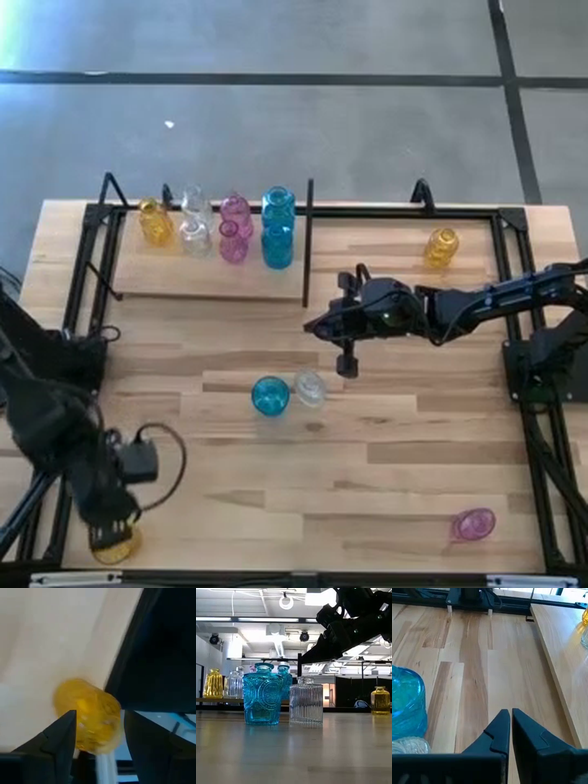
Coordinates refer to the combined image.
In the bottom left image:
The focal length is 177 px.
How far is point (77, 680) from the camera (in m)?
0.256
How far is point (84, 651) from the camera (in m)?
0.248
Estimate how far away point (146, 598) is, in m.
0.251
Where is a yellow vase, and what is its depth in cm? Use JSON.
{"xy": [74, 705], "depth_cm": 20.8}
